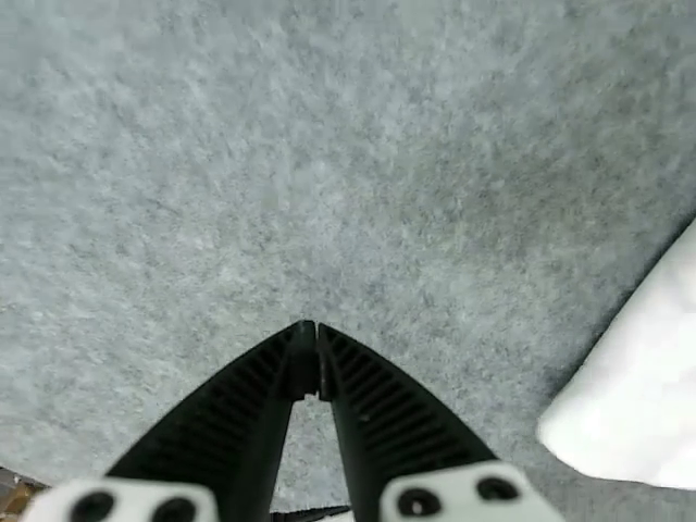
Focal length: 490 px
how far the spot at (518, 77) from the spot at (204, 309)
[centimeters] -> About 14.7 cm
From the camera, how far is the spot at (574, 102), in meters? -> About 0.168 m
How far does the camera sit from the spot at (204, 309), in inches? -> About 8.1 in
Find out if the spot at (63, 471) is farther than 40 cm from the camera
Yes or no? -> No
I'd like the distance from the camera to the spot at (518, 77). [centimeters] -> About 16.5 cm
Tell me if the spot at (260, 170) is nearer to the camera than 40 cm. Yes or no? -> Yes
